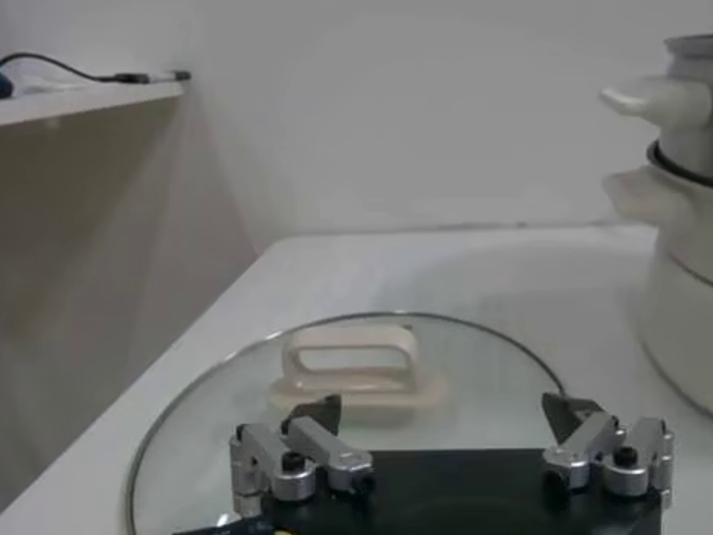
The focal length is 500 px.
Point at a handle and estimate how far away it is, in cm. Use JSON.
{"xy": [672, 102], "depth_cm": 27.1}
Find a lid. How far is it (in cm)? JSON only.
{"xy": [441, 384], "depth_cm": 32.1}
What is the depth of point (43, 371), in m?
0.883
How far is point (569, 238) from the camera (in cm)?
61.4
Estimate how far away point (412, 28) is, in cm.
57.6
